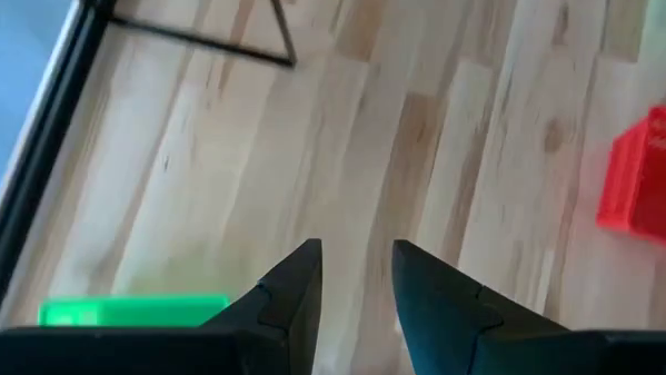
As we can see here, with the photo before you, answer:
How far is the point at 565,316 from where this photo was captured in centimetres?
33.3

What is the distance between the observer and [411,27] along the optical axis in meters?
0.36

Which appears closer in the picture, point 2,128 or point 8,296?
point 8,296

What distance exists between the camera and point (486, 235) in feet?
1.12

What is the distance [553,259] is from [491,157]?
0.11 meters

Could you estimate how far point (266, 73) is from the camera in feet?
1.20

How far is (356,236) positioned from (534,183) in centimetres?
18.0

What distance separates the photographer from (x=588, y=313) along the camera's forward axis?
33.3cm

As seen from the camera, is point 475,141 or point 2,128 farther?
point 2,128

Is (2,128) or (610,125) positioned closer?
(610,125)

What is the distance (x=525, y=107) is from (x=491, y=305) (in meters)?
0.35

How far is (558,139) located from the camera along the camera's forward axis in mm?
352

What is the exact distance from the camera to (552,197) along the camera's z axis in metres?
0.35

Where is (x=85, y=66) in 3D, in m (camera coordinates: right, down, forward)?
(-0.252, -0.123, 0.363)

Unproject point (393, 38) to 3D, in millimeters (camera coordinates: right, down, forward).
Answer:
(60, -149, 364)

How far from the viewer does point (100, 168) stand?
1.152ft

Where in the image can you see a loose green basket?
(133,312)

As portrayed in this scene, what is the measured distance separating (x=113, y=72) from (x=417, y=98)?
1.014 feet
